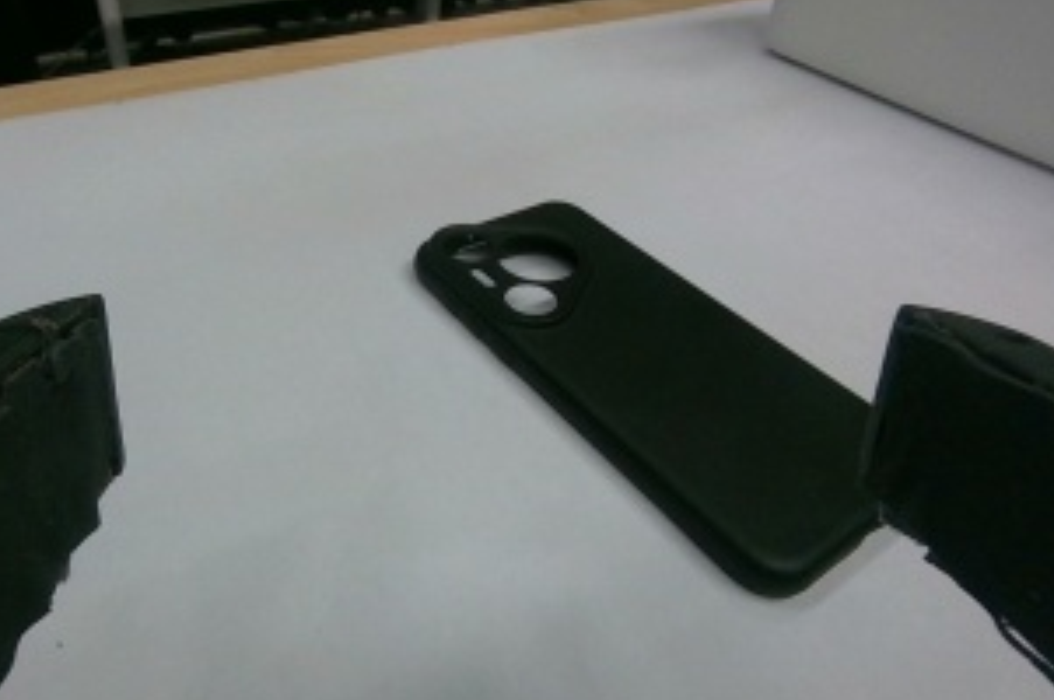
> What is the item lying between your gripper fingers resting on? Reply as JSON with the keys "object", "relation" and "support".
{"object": "black phone case", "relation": "on", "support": "white surface"}
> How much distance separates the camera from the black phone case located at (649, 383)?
around 22.7 centimeters
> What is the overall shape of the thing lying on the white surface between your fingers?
It is a flat, elongated rectangle with rounded corners.
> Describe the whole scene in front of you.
A black phone case with camera cutouts lies on a white surface, with dark gripper fingers visible at the left and right edges. A plain grey object stands in the upper right corner, and a light wooden edge runs along the upper left. Beyond that edge, the background is dark and cluttered.
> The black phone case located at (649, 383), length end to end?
around 16.3 centimeters
